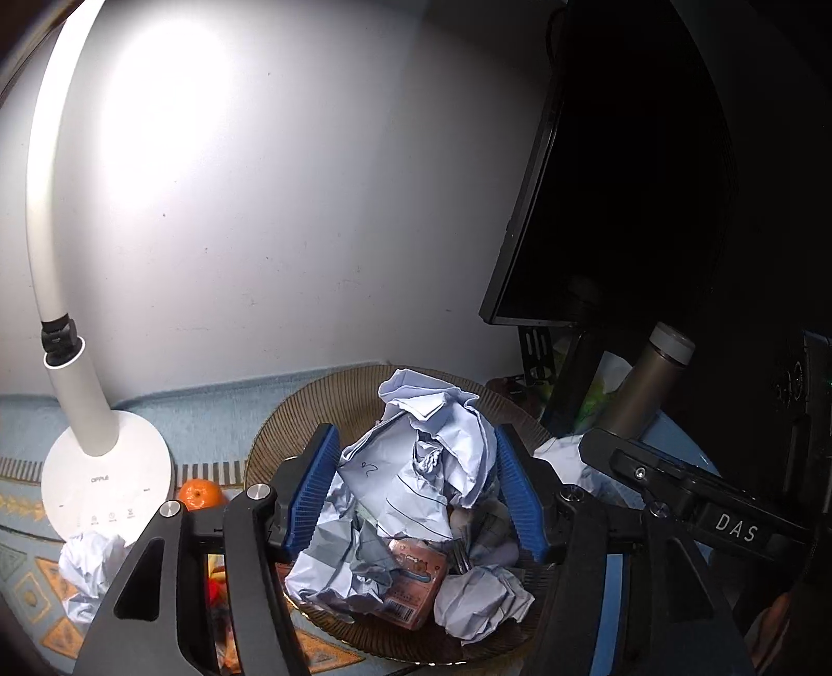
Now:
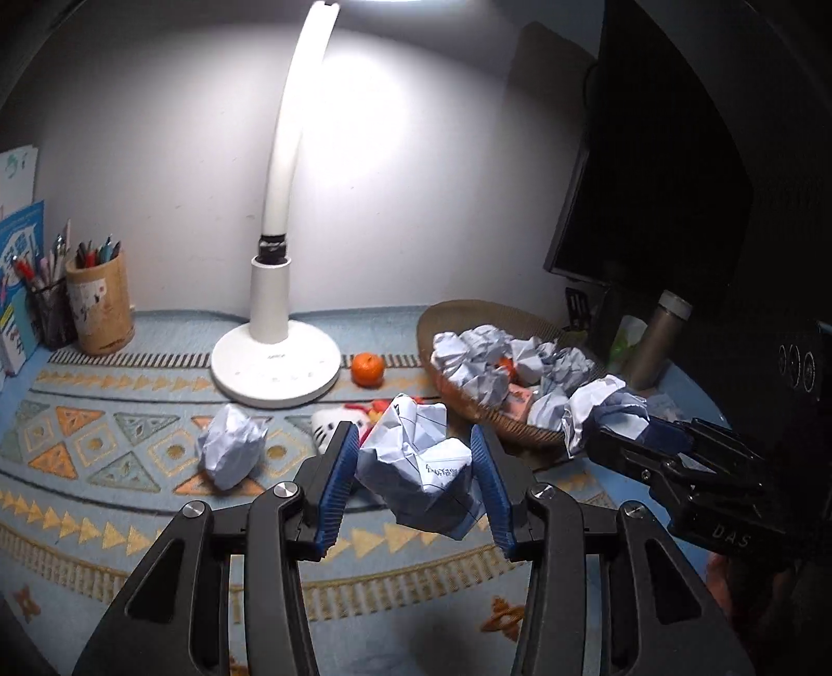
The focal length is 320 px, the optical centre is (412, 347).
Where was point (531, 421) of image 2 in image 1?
[438, 618]
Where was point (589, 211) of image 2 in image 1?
[559, 217]
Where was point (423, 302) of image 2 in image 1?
[299, 368]
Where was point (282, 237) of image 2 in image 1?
[65, 318]
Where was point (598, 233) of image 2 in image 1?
[573, 253]
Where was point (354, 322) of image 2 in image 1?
[207, 404]
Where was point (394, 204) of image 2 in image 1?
[230, 230]
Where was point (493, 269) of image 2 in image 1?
[405, 309]
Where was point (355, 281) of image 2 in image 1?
[197, 351]
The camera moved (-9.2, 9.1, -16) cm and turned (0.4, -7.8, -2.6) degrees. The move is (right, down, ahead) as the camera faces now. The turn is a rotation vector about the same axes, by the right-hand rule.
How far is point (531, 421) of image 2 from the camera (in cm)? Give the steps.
Same point in image 1: (438, 618)
Lens distortion: too large to triangulate
Estimated depth ≈ 30.1 cm
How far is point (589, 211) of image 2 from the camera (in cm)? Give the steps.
Same point in image 1: (559, 217)
Lens distortion: too large to triangulate
Estimated depth ≈ 36.7 cm
